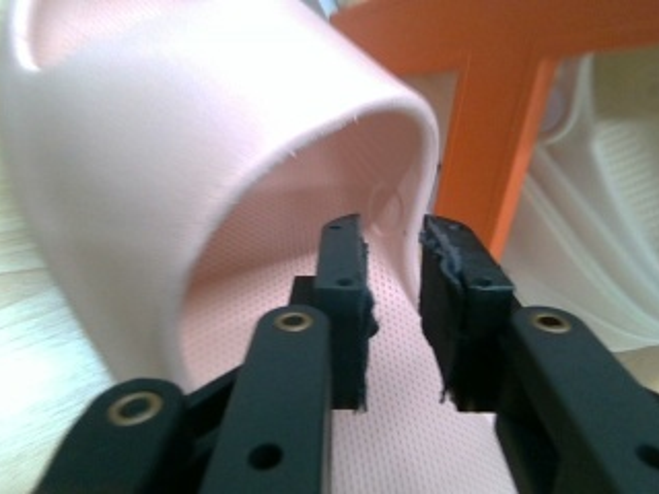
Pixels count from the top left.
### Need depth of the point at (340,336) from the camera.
8.0 cm.

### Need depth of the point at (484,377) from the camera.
8.1 cm.

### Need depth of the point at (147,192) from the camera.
9.6 cm.

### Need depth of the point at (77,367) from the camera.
13.2 cm.

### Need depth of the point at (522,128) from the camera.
13.1 cm.

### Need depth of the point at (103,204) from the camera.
10.4 cm.

